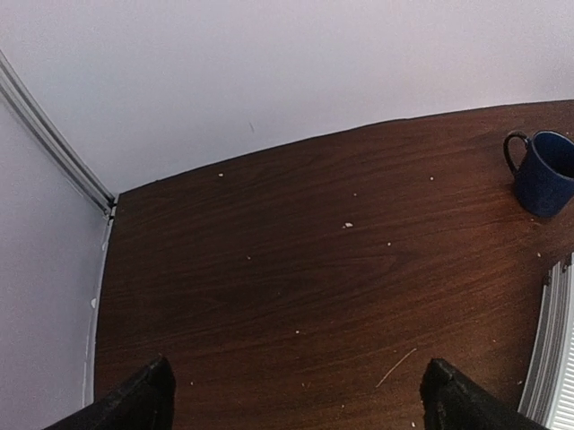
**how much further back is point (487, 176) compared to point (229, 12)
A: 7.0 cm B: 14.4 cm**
A: 7.0 cm

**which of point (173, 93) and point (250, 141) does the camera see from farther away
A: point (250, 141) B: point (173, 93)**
A: point (250, 141)

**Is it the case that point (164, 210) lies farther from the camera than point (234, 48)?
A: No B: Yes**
B: Yes

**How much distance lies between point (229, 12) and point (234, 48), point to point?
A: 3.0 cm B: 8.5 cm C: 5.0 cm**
C: 5.0 cm

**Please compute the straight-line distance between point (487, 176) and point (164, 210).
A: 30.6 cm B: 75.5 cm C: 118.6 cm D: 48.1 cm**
D: 48.1 cm

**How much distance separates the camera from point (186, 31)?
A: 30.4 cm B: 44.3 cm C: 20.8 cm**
A: 30.4 cm

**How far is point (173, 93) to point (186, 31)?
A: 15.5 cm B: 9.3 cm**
B: 9.3 cm

